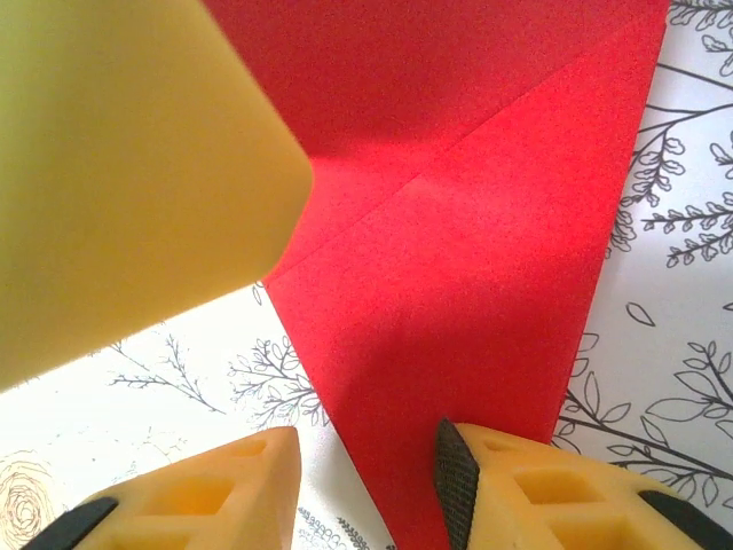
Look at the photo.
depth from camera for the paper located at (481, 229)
9.1 centimeters
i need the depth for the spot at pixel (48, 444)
13.2 centimeters
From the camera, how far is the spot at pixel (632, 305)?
8.3 centimeters
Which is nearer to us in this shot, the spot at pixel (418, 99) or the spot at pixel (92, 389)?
The spot at pixel (418, 99)
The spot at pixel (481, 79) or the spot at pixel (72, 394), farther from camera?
The spot at pixel (72, 394)
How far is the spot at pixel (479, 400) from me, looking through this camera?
9.0 centimeters
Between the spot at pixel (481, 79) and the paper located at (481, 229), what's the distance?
3.1 centimeters
